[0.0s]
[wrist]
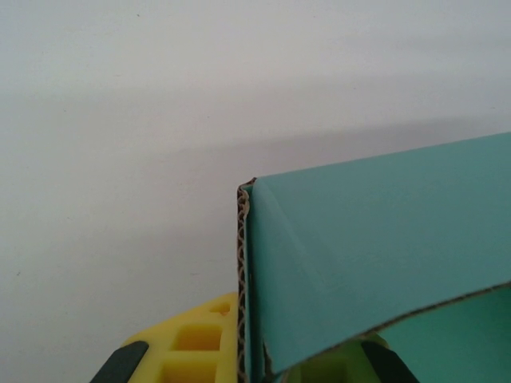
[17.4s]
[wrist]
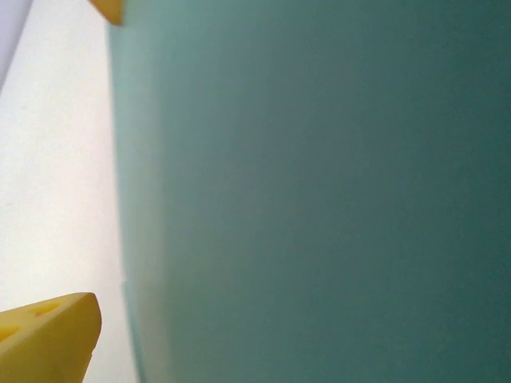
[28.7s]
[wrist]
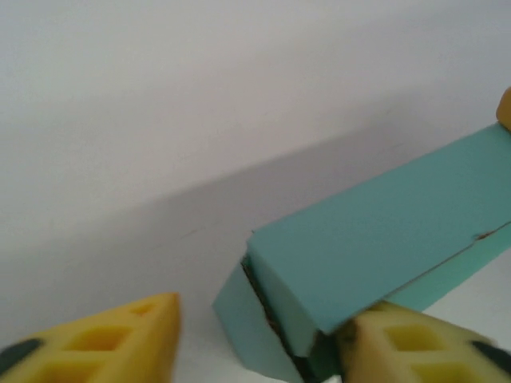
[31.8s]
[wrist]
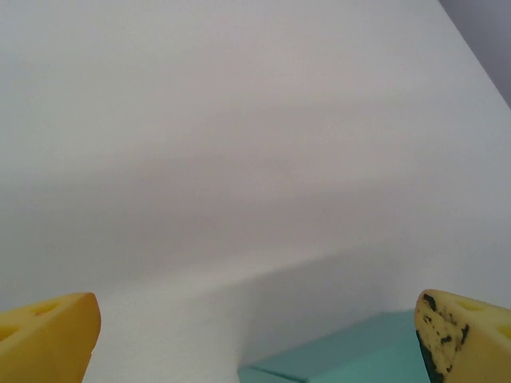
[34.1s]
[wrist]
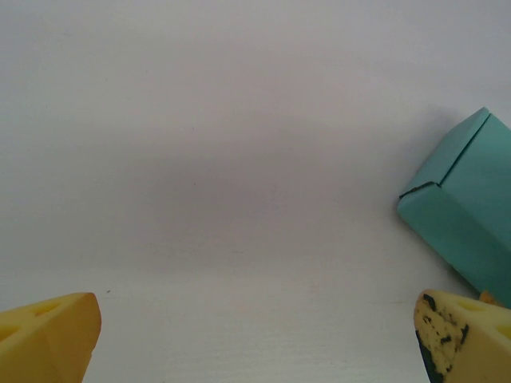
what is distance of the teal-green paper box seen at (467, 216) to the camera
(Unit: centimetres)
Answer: 21.8 cm
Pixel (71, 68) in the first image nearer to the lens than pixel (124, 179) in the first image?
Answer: No
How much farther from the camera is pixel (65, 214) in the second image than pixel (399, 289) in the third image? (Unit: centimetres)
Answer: 25.2 cm
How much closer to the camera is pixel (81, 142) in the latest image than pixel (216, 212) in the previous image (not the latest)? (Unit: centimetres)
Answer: 5.5 cm
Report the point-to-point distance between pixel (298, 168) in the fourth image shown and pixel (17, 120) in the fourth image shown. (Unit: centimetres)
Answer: 25.4 cm
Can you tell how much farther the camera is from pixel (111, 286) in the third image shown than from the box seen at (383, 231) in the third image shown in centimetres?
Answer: 8.0 cm
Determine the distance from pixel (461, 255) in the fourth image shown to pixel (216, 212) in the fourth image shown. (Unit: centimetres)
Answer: 28.6 cm
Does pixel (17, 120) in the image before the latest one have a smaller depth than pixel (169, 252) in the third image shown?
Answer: No
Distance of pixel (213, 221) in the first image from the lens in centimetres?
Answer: 16.5 cm
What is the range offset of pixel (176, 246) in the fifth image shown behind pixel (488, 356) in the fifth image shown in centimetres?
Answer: 14.9 cm
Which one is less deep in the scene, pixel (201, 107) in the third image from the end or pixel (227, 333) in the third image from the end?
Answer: Pixel (227, 333) in the third image from the end
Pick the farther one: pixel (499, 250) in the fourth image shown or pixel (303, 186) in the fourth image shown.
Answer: Pixel (499, 250) in the fourth image shown
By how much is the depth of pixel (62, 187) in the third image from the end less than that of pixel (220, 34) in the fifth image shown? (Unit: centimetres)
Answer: 9.2 cm
